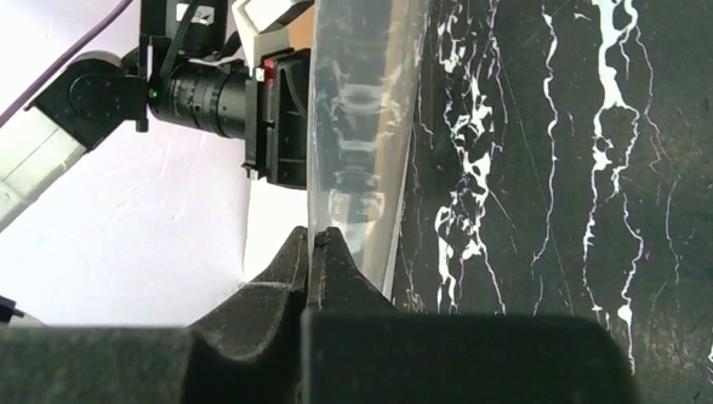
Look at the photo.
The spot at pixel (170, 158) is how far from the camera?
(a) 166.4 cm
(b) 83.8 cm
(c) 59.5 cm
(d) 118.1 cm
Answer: (b)
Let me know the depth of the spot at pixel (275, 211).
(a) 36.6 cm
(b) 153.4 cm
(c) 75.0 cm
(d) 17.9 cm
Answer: (c)
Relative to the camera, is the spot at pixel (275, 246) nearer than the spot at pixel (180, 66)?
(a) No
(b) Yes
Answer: (a)
